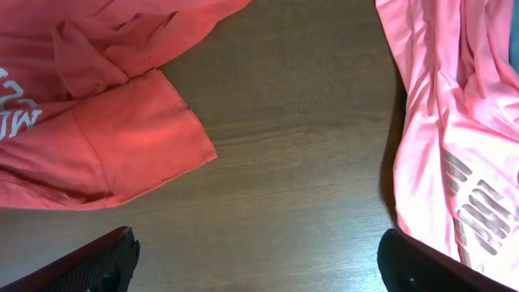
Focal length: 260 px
- Should the end effector go left or right so it's aligned with the orange-red fabric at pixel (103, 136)?
[A] right [B] left
- B
- Would a 20 inches advance of the TCP along its approach vector fall short of the orange-red fabric?
[A] No [B] Yes
- A
